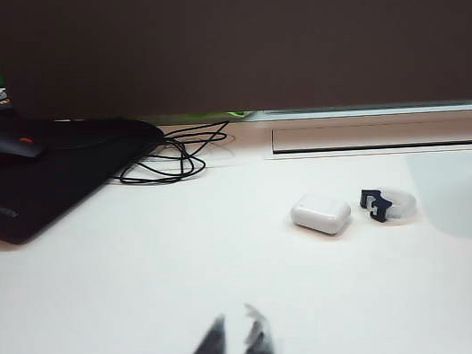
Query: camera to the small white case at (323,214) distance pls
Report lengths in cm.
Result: Around 39.5 cm.
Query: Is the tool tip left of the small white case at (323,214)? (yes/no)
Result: Yes.
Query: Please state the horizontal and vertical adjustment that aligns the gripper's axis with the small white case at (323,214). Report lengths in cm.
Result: Right by 5.0 cm, down by 14.7 cm.
